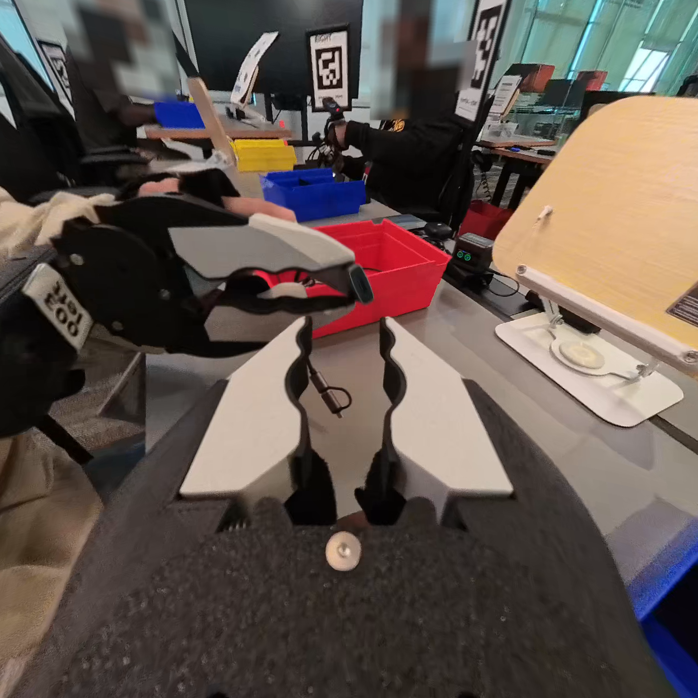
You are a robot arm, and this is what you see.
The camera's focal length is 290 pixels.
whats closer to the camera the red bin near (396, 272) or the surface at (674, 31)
the red bin near (396, 272)
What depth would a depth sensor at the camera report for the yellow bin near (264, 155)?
approx. 139.3 centimeters
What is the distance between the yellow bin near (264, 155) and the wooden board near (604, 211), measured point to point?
approx. 146.7 centimeters
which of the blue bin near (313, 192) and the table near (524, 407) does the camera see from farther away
the blue bin
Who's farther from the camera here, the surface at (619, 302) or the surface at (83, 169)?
the surface at (83, 169)
